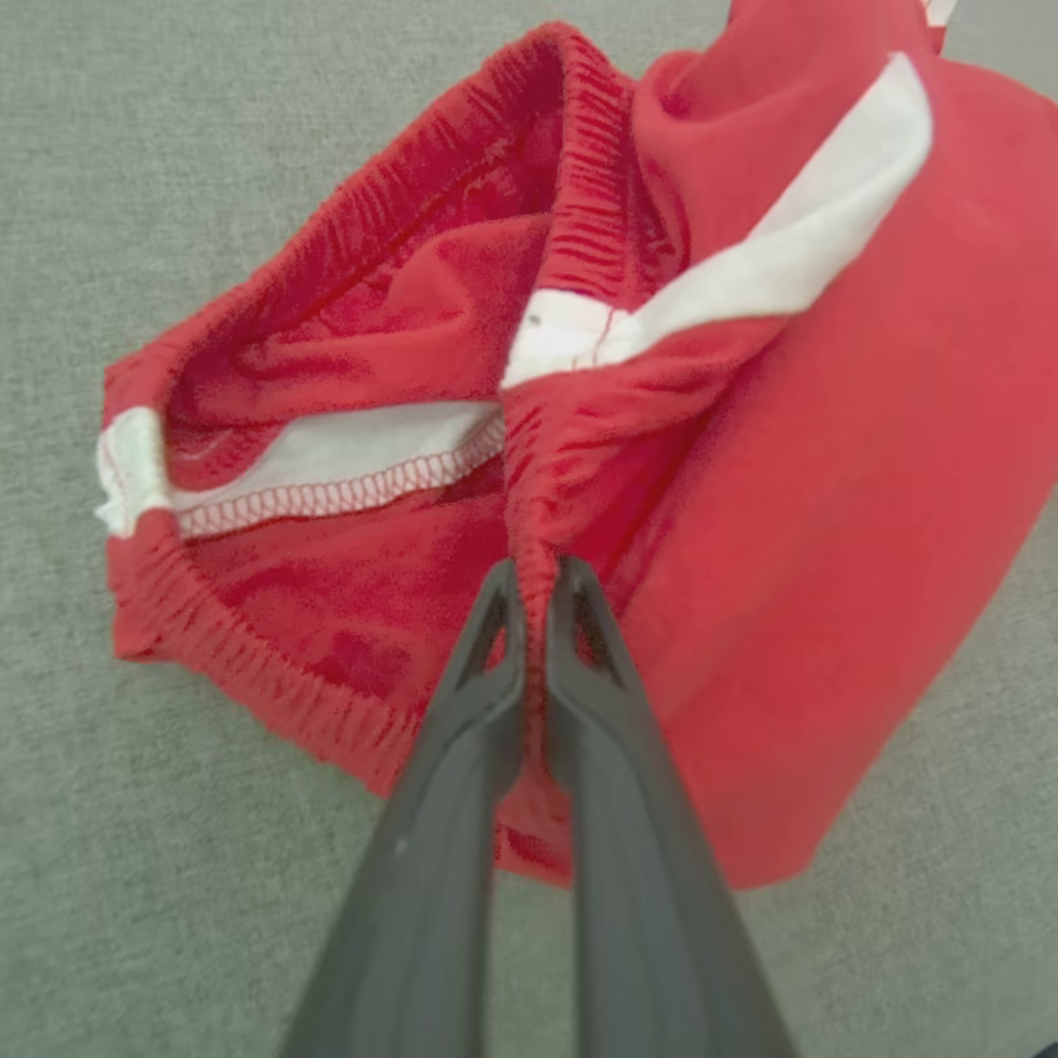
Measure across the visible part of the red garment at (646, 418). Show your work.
Real span: about 15.4 cm
Edge pixels: (332, 198), (960, 638)
Span in pixels = sqrt((960 - 332)^2 + (638 - 198)^2) = 767 px
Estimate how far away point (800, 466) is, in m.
0.116
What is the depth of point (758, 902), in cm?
15.0
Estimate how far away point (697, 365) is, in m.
0.113
